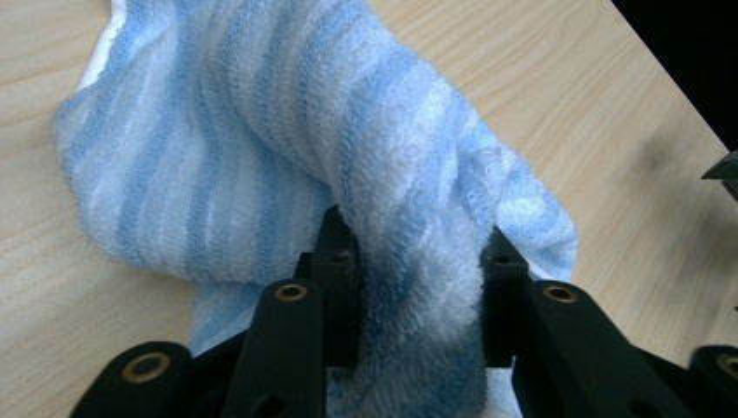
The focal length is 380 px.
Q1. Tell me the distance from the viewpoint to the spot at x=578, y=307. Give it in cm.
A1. 6.7 centimeters, roughly.

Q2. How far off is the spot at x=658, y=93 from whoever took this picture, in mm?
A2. 296 millimeters from the camera.

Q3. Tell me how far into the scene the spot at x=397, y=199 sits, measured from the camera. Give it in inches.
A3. The camera is 3.1 inches from the spot at x=397, y=199.

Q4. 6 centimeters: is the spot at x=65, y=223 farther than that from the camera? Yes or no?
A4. Yes.

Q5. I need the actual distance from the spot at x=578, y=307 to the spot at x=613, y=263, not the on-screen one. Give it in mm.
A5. Just about 187 millimeters.

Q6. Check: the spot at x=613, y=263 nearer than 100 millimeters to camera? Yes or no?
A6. No.

